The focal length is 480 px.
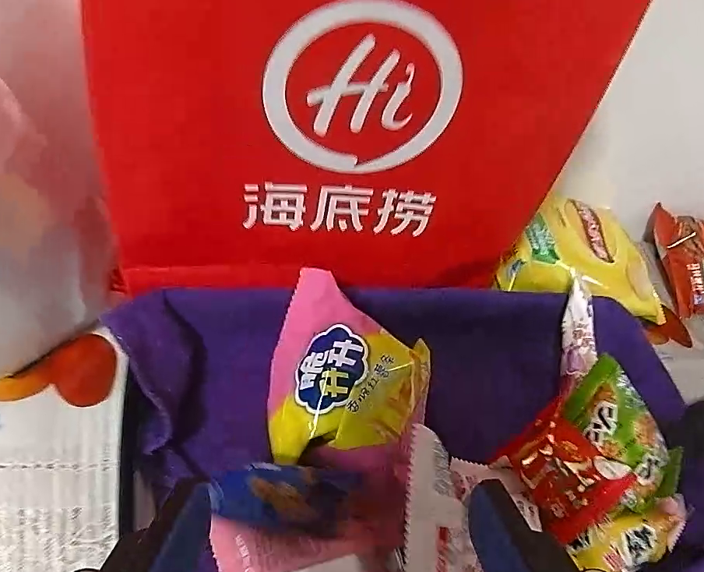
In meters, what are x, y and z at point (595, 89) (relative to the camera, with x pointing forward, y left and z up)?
(0.195, -0.115, 0.098)

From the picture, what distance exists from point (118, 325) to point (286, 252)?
9.4cm

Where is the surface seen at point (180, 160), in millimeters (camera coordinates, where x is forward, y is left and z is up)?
(195, 74, 57)

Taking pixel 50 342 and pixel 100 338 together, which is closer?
pixel 50 342

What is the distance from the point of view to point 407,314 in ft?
0.911

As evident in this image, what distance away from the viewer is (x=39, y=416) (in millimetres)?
211

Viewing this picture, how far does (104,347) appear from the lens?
0.253m

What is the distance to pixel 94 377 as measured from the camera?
23.7 centimetres

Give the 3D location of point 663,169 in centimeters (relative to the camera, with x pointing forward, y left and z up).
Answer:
(40.3, -31.4, 13.1)

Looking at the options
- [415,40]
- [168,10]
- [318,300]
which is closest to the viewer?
[168,10]

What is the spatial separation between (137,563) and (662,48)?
0.447m

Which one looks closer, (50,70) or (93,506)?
(93,506)

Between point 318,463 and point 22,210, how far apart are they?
181 mm

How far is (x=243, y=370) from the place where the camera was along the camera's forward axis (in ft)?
0.823

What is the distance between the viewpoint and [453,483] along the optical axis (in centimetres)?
17.1

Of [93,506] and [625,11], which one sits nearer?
[625,11]

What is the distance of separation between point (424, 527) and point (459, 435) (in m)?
0.105

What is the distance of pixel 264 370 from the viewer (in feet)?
0.833

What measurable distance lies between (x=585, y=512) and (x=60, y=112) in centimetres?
35.5

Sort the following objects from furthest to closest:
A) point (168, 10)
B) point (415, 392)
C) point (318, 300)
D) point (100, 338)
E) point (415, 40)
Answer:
point (100, 338)
point (318, 300)
point (415, 392)
point (415, 40)
point (168, 10)

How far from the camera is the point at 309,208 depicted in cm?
23.0

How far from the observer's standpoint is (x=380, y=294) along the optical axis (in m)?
0.272

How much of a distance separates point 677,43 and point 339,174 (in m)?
0.324
